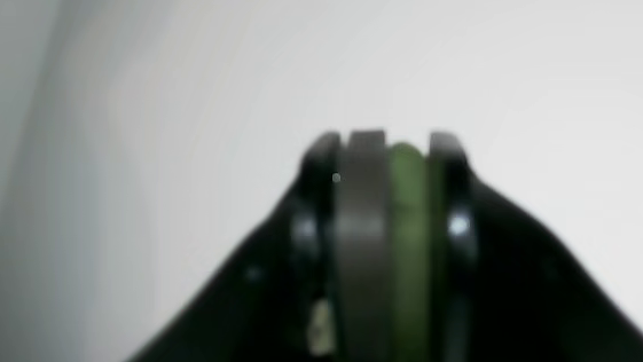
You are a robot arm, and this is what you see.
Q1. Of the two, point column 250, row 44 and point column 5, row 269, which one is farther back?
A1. Point column 5, row 269.

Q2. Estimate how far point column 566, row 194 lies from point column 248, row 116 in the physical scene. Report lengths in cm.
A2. Approximately 38.5 cm.

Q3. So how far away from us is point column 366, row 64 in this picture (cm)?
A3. Approximately 67.5 cm.

